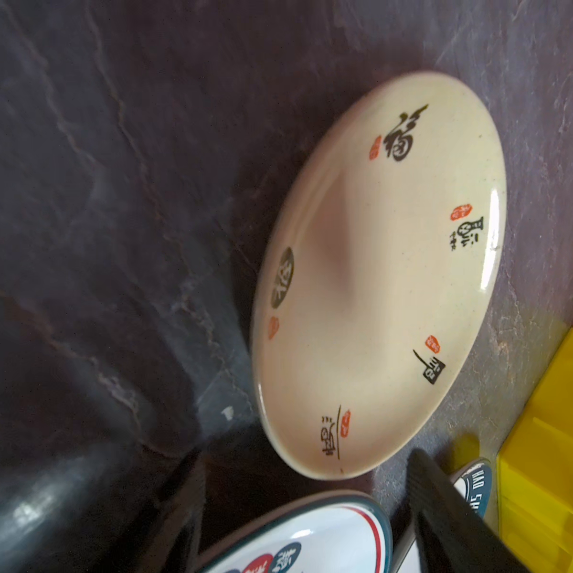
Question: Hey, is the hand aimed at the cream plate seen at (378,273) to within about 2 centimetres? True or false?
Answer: false

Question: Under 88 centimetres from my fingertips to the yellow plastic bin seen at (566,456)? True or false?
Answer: true

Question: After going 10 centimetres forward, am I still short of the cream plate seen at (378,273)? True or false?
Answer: false

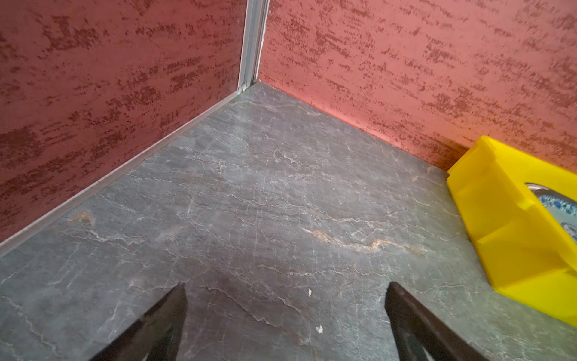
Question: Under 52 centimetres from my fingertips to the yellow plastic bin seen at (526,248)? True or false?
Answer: true

